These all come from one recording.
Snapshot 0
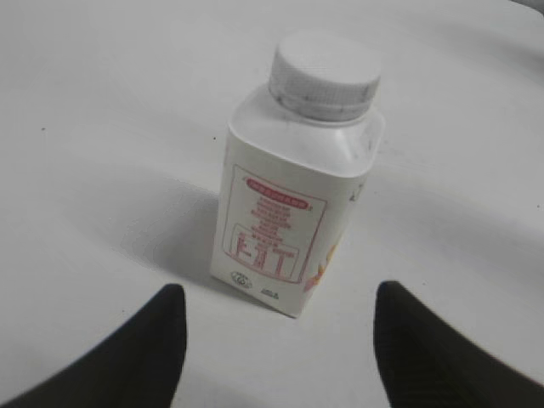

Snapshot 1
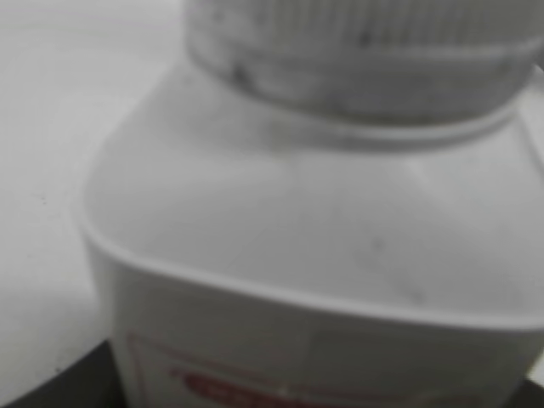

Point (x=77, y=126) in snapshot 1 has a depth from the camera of 230 millimeters.
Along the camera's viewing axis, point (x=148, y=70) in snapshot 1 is 289 millimeters out.
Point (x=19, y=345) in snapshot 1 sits 141 millimeters from the camera.
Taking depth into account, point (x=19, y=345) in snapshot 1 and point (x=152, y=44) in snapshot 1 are 238 millimeters apart.
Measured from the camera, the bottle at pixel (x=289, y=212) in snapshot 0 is 160 millimeters away.
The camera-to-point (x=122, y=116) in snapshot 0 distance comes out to 293 millimeters.
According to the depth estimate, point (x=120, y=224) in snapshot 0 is 231 millimeters from the camera.
